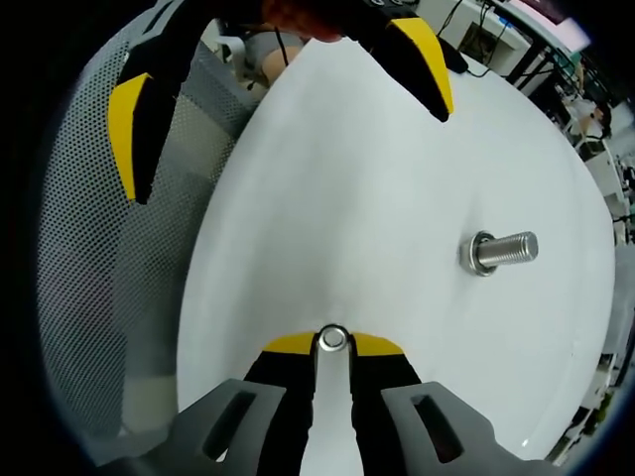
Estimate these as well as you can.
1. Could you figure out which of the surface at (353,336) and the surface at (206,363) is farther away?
the surface at (206,363)
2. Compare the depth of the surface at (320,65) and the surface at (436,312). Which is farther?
the surface at (320,65)
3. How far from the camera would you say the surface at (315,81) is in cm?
about 17.4 cm
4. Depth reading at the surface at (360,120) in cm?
about 16.5 cm
